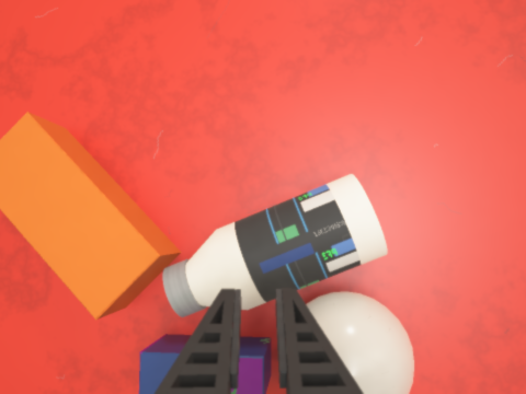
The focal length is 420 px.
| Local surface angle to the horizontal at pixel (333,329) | 38° |
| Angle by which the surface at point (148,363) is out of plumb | 90° |
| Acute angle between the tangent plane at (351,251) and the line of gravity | 54° |
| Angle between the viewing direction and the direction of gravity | 8° |
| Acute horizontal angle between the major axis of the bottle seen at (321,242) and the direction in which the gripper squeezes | 22° |
